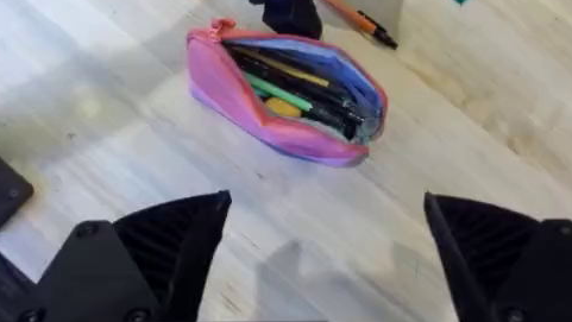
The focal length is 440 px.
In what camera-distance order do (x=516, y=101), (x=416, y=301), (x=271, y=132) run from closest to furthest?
1. (x=271, y=132)
2. (x=416, y=301)
3. (x=516, y=101)

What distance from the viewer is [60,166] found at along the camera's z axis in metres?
0.505

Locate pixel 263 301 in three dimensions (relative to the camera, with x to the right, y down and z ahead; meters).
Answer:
(-0.024, 0.152, 0.473)

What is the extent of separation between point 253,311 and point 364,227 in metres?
0.151

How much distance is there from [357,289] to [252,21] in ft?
1.102

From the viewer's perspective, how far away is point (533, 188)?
0.484 metres

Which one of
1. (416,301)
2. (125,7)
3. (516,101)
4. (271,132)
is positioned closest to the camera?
(271,132)

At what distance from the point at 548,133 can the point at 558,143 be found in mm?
16

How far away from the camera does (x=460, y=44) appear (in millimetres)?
518

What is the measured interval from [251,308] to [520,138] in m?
0.366

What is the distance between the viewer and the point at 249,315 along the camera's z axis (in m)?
0.472

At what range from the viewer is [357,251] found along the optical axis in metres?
0.479

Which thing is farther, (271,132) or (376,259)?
(376,259)

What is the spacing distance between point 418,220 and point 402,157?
0.244 ft

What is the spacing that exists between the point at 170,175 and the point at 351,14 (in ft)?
0.933

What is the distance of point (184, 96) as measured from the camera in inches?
20.30

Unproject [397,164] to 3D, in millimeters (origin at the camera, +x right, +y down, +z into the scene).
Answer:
(129, 4, 494)

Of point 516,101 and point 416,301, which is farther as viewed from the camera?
point 516,101

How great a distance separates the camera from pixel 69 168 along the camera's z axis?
1.655ft

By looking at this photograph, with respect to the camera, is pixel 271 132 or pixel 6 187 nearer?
pixel 271 132

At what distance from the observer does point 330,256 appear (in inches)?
18.87

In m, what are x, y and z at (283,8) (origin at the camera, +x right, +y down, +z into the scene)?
(-0.002, -0.143, 0.410)

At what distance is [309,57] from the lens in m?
0.438
